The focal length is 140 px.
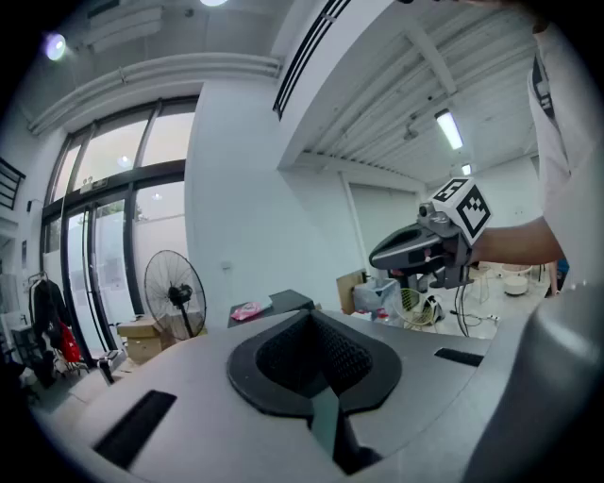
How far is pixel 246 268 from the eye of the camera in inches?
59.27

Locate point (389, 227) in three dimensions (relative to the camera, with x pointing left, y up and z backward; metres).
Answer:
(-1.899, 0.301, -2.993)

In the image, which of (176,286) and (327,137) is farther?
(327,137)

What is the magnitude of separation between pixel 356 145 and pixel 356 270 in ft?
6.68

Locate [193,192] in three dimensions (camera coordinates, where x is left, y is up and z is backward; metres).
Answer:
(1.276, 0.549, -1.340)

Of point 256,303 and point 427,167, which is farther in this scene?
point 427,167

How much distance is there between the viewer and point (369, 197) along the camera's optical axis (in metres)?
2.86

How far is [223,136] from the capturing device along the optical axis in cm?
155.6

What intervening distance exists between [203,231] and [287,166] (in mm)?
1387

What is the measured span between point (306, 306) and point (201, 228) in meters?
1.33

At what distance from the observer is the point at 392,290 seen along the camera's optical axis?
171.0cm

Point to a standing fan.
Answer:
(175, 293)

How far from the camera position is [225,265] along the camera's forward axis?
1.40 meters

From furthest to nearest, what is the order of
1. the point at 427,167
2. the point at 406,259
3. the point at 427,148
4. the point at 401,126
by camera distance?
the point at 427,167 > the point at 427,148 > the point at 401,126 > the point at 406,259

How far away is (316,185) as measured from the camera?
2.12 m

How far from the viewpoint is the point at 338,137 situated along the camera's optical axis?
1.76 meters

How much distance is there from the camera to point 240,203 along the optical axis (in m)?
1.57

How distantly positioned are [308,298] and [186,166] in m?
2.00
